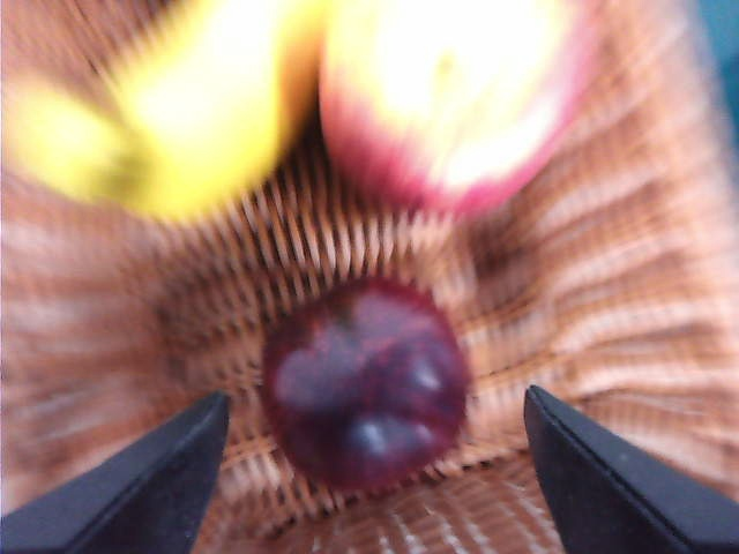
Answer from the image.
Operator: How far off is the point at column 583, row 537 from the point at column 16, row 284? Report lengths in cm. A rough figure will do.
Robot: Best guess: 14 centimetres.
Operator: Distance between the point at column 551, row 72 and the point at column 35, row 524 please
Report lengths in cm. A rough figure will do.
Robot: Roughly 14 centimetres.
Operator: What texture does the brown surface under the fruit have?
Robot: It has a woven, ribbed texture like wicker.
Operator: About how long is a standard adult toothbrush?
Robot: A standard adult toothbrush is roughly 19 centimetres long.
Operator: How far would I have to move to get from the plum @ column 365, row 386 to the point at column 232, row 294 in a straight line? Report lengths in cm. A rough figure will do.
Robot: About 8 centimetres apart.
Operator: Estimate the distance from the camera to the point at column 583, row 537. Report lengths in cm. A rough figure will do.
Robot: I'd estimate 10 centimetres.
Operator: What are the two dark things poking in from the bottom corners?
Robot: The gripper's fingers
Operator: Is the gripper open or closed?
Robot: Open
